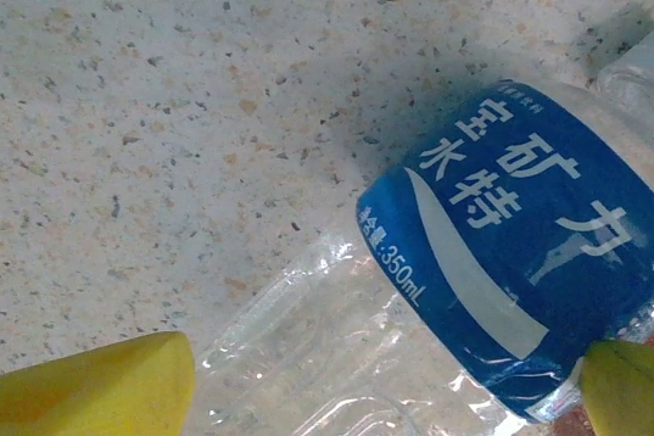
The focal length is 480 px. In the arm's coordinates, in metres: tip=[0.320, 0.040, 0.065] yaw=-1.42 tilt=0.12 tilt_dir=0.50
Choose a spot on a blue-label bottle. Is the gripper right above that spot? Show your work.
Blue-label bottle: at (540, 223)
Spot straight below the gripper: (396, 231)
Offset right in the image: about 0.029 m
Offset up in the image: about 0.026 m
Image right, in the arm's axes = (cos(yaw), sin(yaw)) = (cos(-1.42), sin(-1.42)) = (0.150, -0.989)
Image up, in the arm's axes = (-sin(yaw), cos(yaw)) = (0.989, 0.150)
Move = offset right * image right + offset up * image up = 0.029 * (0.150, -0.989) + 0.026 * (0.989, 0.150) = (0.030, -0.025) m
Target = tip + move = (0.320, 0.040) + (0.030, -0.025) = (0.350, 0.015) m
Distance to move = sqrt(0.030^2 + (-0.025)^2) = 0.039 m
Lined up (within 0.02 m)? 0.039 >= 0.02, so no
